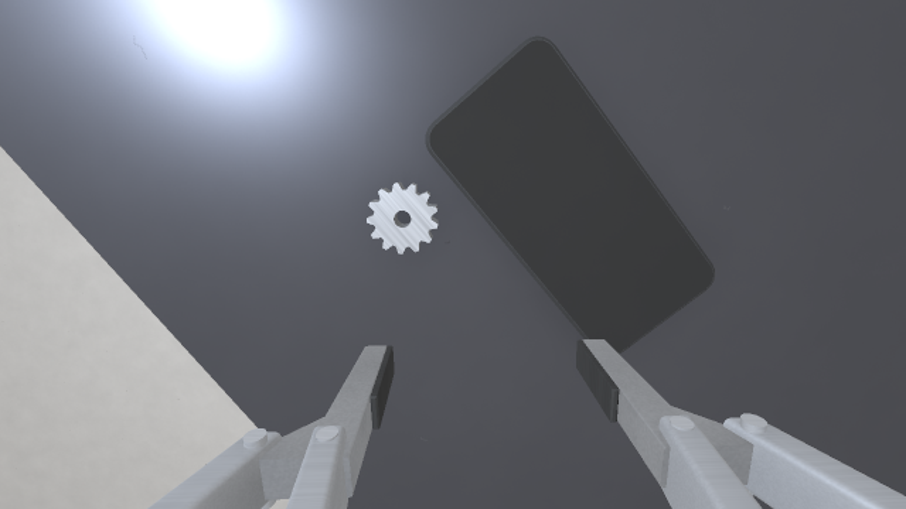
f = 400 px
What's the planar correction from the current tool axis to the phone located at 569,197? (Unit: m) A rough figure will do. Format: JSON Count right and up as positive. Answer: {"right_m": 0.05, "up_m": 0.05}
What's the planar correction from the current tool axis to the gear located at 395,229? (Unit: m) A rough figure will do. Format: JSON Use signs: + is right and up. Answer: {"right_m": -0.04, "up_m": 0.03}
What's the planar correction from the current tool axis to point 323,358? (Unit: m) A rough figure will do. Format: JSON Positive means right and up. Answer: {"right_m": -0.08, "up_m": -0.04}
